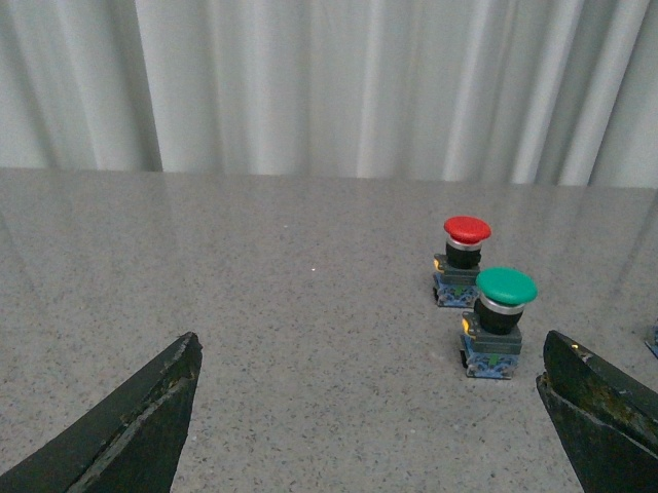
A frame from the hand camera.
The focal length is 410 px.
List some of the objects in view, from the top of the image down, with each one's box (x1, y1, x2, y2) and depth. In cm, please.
1. white curtain: [0, 0, 658, 187], 60.9 cm
2. red push button: [444, 216, 491, 244], 33.8 cm
3. green push button: [476, 267, 538, 305], 26.0 cm

